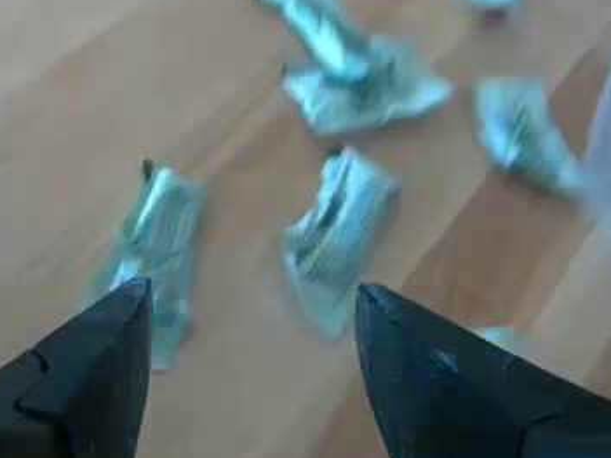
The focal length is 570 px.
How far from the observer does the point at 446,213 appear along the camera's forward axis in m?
0.213

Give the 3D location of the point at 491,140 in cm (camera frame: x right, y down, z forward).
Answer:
(6.9, -3.4, 22.7)

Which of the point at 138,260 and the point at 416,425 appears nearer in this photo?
the point at 416,425

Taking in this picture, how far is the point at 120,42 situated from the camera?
18.5 centimetres

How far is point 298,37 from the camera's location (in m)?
0.213

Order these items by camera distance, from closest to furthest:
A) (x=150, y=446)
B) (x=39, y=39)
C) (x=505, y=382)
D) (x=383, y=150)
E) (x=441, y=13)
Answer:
(x=505, y=382)
(x=150, y=446)
(x=39, y=39)
(x=383, y=150)
(x=441, y=13)

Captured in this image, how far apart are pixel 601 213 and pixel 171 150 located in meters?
0.169

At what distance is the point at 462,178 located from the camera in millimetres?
221

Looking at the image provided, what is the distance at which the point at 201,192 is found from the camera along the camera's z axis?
17.8cm

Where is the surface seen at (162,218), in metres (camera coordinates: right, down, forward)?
(-0.044, -0.003, 0.167)

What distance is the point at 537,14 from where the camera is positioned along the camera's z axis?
0.264m

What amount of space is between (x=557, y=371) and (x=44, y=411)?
19.2 centimetres

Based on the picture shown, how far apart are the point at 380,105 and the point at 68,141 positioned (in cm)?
11.1

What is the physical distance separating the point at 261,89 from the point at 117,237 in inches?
2.96

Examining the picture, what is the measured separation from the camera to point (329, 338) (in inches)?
7.16

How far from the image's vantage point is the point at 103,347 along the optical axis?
0.075 m

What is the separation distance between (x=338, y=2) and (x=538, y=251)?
12.1 centimetres

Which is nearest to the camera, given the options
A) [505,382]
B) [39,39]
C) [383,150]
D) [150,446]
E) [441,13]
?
[505,382]

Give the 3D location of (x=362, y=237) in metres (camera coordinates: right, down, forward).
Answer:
(0.018, 0.003, 0.194)

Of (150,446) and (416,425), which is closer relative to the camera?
(416,425)

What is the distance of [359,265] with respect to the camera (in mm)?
193

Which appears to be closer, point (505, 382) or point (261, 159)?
point (505, 382)

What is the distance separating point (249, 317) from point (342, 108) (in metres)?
0.082
